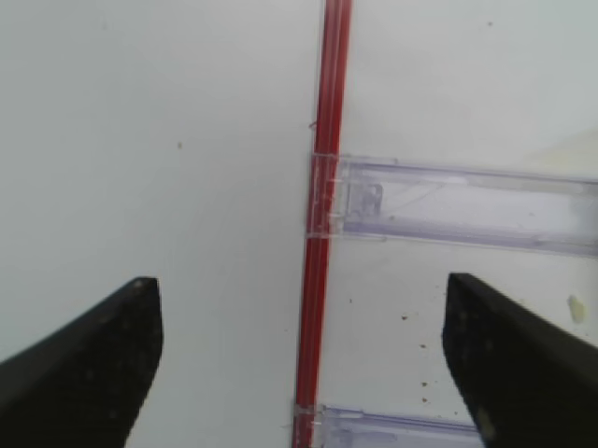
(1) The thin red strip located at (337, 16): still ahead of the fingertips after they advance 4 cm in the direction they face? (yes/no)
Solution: Yes.
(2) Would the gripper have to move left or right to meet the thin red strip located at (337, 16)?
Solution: Right!
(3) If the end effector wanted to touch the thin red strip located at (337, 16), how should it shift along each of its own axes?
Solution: 1.5 cm right, 7.3 cm up, 9.4 cm forward.
